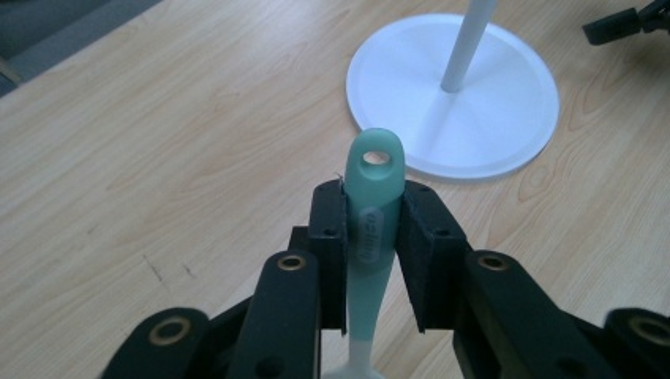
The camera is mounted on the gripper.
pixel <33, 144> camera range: 13.4 inches
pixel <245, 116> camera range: 13.7 inches
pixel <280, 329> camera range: 2.2 inches
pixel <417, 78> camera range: 13.8 inches
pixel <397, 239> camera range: 4.4 inches
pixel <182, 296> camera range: 10.9 inches
